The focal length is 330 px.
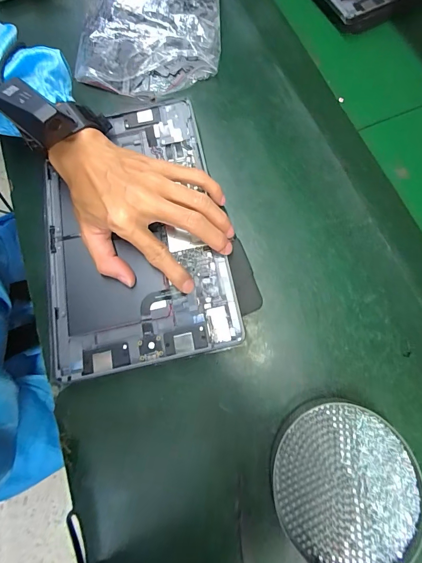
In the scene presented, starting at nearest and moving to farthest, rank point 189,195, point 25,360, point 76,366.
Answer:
point 189,195
point 76,366
point 25,360

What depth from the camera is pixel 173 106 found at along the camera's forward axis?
0.319 meters

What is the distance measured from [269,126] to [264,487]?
33.7 centimetres

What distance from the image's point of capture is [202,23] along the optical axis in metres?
0.331

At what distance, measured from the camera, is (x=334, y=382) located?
12.97 inches

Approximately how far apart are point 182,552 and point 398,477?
185 mm

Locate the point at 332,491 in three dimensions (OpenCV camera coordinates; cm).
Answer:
(9.6, 15.3, 31.9)

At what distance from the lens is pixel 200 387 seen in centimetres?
33.3

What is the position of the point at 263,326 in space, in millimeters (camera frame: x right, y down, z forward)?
(49, 32, 334)

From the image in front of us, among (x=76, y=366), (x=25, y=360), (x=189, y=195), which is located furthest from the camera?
(x=25, y=360)

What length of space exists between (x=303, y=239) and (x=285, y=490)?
208mm

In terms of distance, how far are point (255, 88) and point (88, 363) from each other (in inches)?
13.48

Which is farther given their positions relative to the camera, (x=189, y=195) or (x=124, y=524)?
(x=124, y=524)

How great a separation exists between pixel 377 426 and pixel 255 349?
0.112 metres

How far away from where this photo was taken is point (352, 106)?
0.349m

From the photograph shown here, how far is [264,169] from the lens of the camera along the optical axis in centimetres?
33.8

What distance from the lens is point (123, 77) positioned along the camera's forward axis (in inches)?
13.45

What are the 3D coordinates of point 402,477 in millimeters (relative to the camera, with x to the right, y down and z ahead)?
(150, 140, 313)

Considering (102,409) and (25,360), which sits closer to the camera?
(102,409)

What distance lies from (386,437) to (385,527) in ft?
0.196

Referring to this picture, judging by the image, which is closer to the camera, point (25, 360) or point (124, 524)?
point (124, 524)

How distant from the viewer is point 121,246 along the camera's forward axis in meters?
0.320

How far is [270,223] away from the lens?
34.0cm
